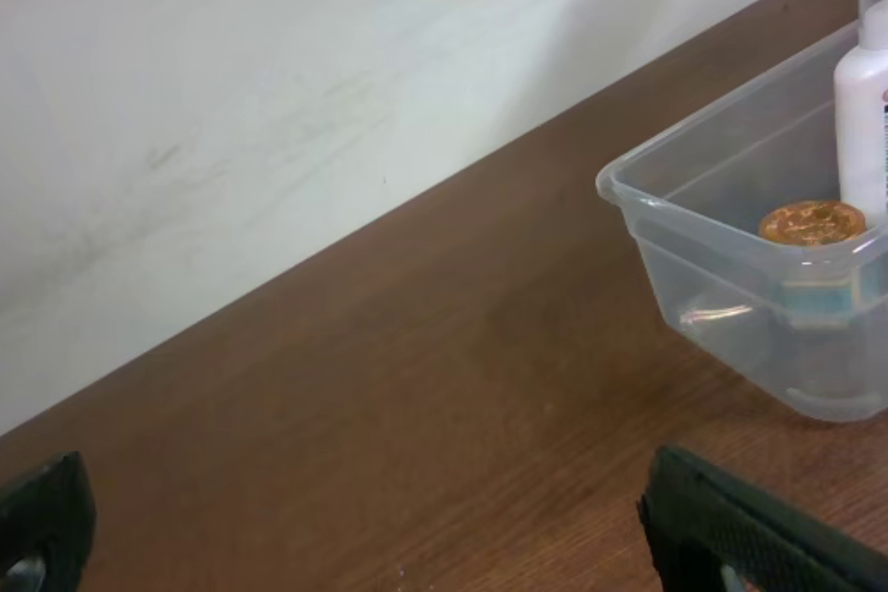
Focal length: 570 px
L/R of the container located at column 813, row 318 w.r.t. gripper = right
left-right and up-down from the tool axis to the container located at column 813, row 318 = right by 0.164 m, down by 0.034 m
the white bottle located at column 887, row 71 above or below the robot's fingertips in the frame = above
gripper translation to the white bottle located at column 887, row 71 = right by 0.236 m, up by 0.042 m, forward by 0.204 m
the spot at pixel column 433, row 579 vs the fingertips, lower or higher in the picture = lower
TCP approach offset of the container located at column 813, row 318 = 0.112 m
